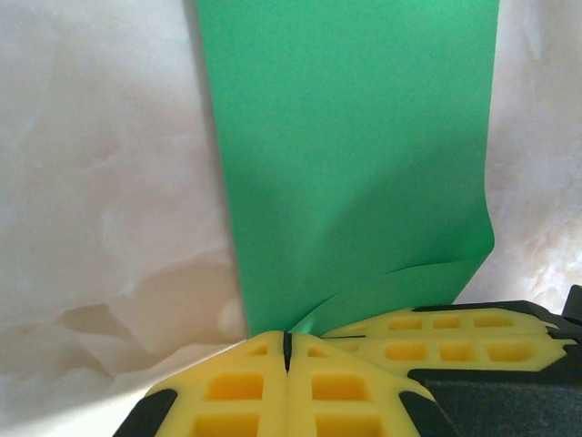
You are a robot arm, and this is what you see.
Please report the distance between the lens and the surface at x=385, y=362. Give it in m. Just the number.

0.088

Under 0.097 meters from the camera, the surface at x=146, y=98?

Yes

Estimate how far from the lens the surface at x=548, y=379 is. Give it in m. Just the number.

0.070

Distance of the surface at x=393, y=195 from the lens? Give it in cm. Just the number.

11.0

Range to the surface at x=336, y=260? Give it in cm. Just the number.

10.7

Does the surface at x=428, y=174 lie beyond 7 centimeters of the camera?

Yes

